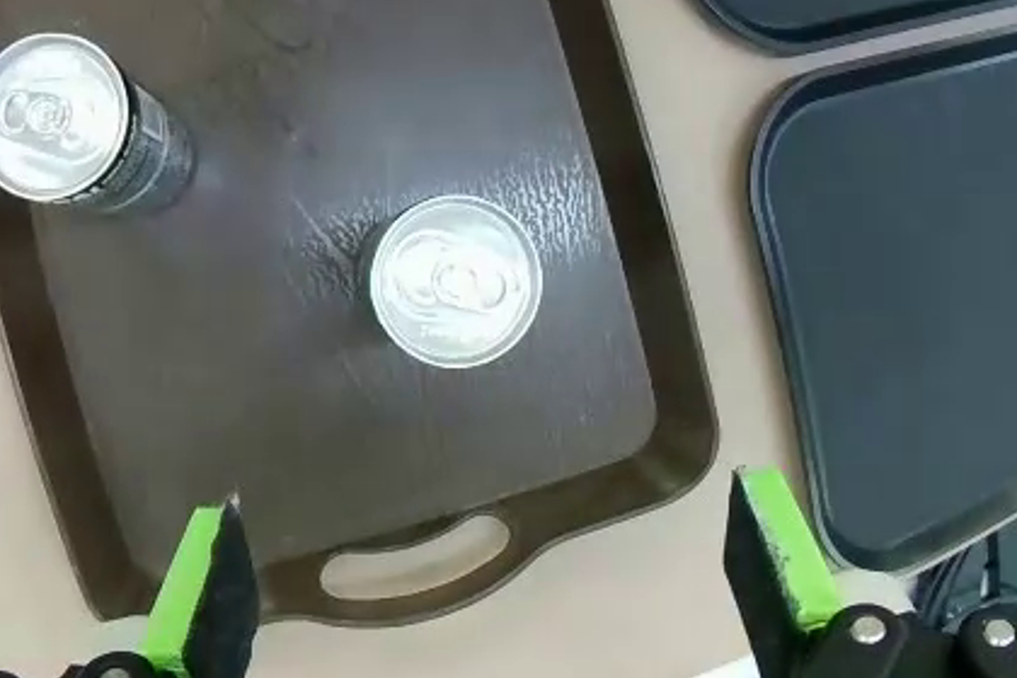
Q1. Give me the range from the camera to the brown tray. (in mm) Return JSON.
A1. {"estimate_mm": 369}

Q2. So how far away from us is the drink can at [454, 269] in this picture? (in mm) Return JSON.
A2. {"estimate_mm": 260}

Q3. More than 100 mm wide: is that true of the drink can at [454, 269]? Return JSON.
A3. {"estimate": false}

